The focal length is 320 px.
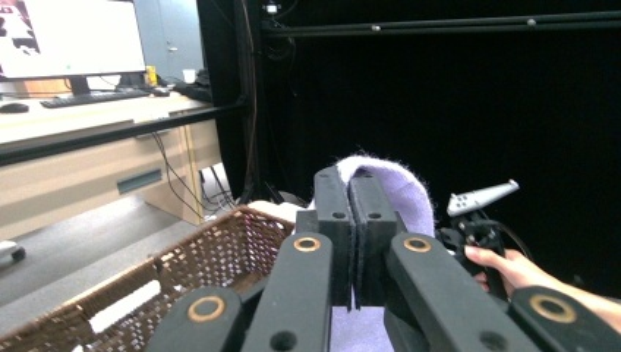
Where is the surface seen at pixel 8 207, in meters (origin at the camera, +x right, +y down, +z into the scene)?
(-1.137, 0.117, 1.185)

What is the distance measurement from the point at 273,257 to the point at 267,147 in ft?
4.233

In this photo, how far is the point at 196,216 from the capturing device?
1899mm

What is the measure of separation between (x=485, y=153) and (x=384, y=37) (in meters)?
0.585

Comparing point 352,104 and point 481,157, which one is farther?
point 352,104

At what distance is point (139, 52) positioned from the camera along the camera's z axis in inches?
72.53

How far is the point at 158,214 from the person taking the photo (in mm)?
2032

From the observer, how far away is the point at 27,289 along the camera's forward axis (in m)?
1.404

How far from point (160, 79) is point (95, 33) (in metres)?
0.479

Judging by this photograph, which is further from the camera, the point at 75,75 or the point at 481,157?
the point at 75,75

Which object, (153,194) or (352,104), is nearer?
(352,104)

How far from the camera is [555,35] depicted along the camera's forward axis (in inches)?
36.87

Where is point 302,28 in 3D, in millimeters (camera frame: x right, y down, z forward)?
(-38, -657, 1410)

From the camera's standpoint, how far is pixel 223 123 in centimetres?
167.3

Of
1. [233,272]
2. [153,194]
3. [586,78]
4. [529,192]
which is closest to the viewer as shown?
[233,272]

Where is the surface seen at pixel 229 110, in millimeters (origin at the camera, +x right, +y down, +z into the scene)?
(-398, -319, 1547)

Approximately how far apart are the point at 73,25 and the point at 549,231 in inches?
89.01

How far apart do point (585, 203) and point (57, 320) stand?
1.330m

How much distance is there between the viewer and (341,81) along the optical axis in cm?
143.2

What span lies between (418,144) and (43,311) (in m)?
1.672

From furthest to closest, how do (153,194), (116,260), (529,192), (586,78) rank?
(153,194) > (116,260) > (529,192) > (586,78)

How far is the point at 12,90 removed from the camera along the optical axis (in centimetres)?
163.6

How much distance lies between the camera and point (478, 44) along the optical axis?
1.060m
